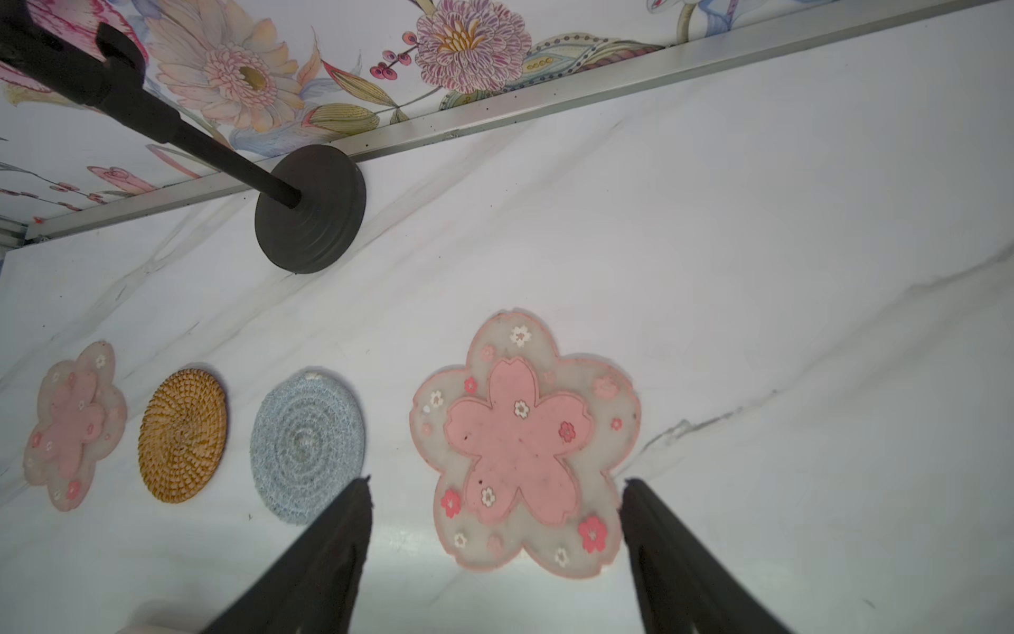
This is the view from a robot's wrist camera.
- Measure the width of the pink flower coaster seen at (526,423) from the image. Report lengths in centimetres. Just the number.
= 14.4
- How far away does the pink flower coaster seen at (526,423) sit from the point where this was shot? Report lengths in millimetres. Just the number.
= 233
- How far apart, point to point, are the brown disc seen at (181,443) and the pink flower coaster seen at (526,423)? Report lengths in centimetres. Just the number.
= 31.5
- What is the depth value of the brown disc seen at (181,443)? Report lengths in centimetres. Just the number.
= 31.7
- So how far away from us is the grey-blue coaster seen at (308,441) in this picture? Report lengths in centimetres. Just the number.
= 27.6
